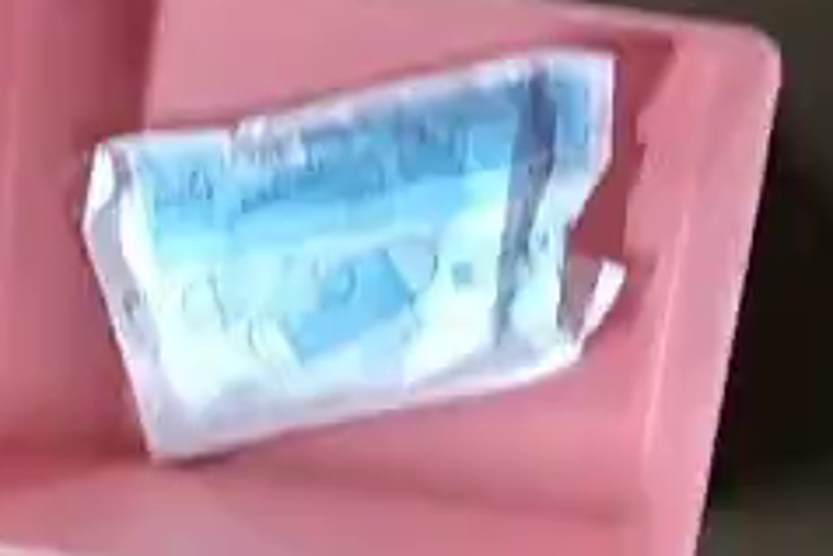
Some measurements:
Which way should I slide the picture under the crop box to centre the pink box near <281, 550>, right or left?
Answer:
Right
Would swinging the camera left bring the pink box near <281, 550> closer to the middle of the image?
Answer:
Yes
